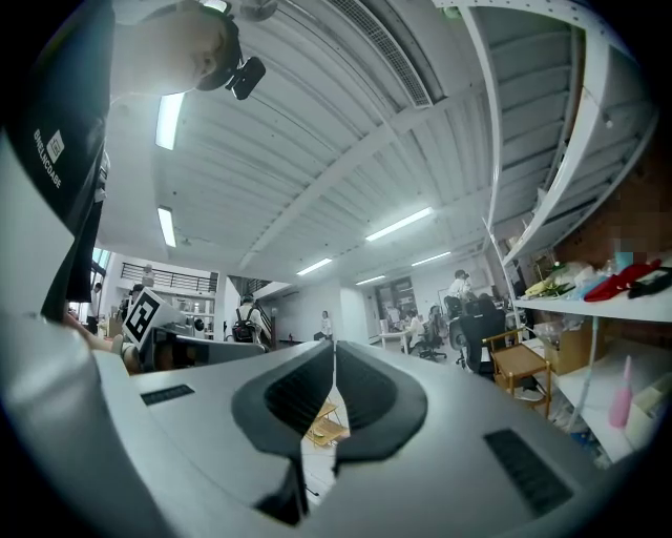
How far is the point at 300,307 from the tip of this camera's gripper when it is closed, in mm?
6294

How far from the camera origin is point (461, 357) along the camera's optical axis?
92.24 inches

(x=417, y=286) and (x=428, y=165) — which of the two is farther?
(x=417, y=286)

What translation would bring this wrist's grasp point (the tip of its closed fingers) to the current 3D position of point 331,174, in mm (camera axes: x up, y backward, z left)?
(1121, -1616, 65)

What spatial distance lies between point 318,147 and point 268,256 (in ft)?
10.02

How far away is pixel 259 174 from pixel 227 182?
47.2cm

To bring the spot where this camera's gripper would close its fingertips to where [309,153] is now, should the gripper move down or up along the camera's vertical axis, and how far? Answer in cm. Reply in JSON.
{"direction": "up", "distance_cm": 131.1}

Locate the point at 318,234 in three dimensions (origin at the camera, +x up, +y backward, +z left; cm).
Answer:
(63.2, -323.9, 38.9)

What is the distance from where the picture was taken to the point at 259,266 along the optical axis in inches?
170.11

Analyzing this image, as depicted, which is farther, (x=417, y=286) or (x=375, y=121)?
(x=417, y=286)

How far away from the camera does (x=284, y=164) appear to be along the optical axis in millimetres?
1635

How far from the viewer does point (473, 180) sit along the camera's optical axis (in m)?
1.94

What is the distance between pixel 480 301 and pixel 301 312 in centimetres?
569.1

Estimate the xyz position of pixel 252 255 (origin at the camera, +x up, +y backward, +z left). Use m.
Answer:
(0.213, -3.364, 1.943)

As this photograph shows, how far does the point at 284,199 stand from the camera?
2172 mm

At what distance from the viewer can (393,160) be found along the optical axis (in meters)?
1.72

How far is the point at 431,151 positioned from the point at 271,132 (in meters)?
1.86

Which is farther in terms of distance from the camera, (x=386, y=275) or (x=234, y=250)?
(x=386, y=275)

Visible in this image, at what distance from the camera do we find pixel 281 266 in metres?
4.52

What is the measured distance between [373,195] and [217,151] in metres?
2.15

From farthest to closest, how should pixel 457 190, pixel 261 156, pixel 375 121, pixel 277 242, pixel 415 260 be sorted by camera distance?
pixel 415 260 → pixel 277 242 → pixel 457 190 → pixel 261 156 → pixel 375 121

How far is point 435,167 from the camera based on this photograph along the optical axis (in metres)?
1.79

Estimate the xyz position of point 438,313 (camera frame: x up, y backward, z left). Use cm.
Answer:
(-103.3, -295.5, -214.9)

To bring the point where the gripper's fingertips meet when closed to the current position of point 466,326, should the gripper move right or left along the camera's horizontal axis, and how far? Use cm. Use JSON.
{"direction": "right", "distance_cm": 140.8}

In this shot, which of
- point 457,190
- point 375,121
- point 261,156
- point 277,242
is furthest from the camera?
point 277,242

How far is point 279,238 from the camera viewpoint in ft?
10.31

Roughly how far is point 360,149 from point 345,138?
205 millimetres
